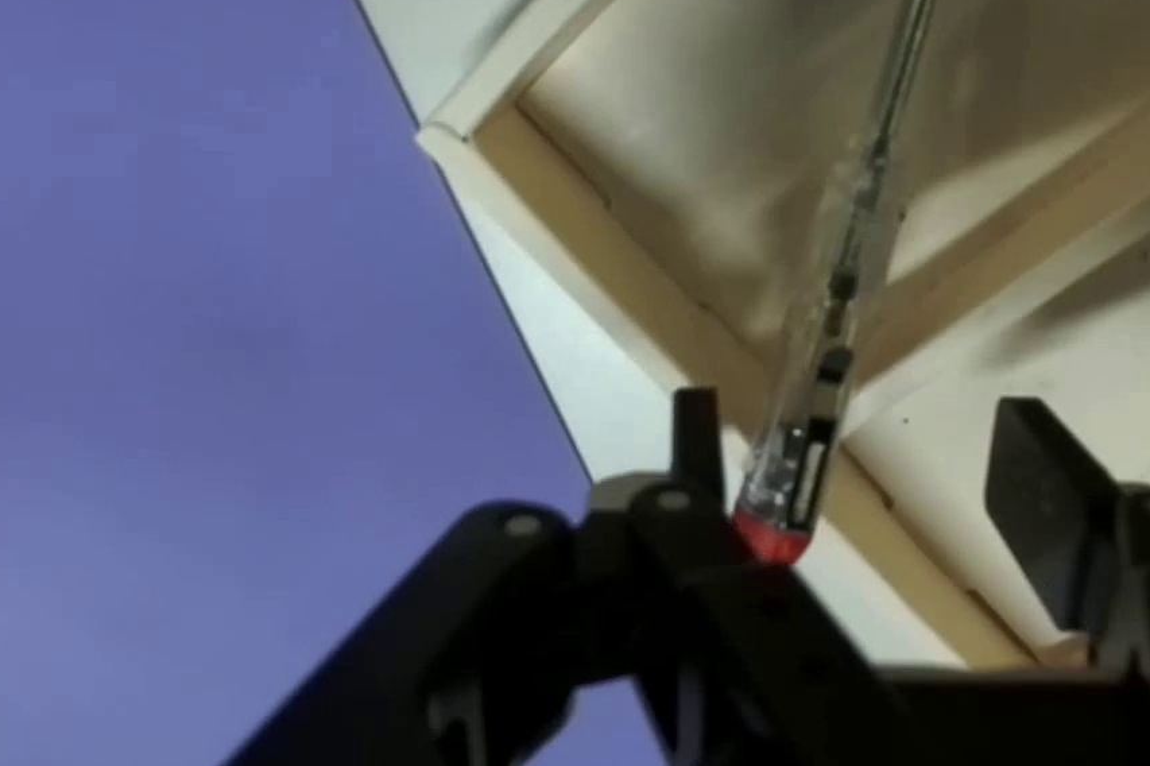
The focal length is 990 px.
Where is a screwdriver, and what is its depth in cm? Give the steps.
Position in the image: (775, 515)
Endpoints: (821, 193), (899, 215)
Apparent size = sqrt((899 - 821)^2 + (215 - 193)^2) = 81 px
Real size: about 1.4 cm
Depth = focal length * real size / apparent size = 990 * 1.4 / 81 = 17.1 cm
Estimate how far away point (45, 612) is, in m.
0.274
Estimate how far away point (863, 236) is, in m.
0.163
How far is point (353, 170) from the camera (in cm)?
20.3
